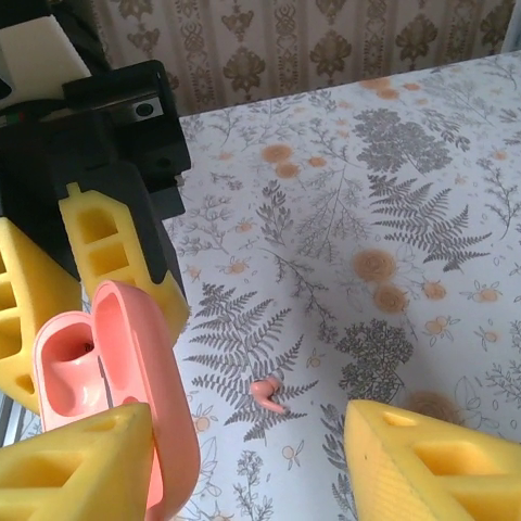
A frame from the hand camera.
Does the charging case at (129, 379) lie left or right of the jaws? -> Left
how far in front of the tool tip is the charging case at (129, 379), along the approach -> 13 mm
